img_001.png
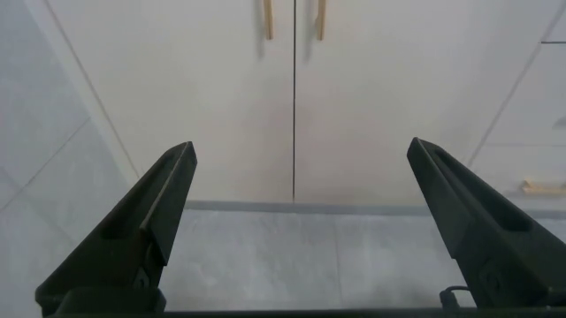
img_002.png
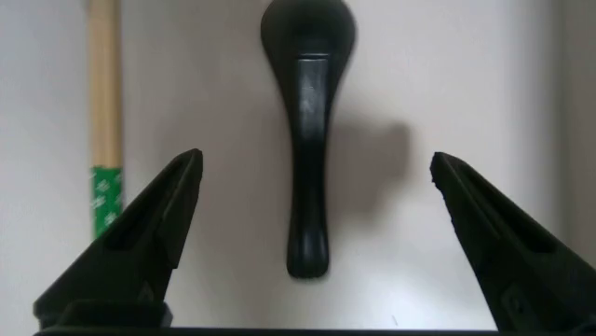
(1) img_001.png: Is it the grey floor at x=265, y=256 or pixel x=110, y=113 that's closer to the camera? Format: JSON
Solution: {"estimate": "pixel x=110, y=113"}
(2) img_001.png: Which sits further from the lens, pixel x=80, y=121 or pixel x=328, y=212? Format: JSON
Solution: {"estimate": "pixel x=328, y=212"}
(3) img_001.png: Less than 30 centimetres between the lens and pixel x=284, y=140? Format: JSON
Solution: {"estimate": false}
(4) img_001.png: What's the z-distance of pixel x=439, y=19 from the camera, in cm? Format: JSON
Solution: {"estimate_cm": 44.2}
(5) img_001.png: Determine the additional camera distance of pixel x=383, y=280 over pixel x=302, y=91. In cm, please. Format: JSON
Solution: {"estimate_cm": 19.8}
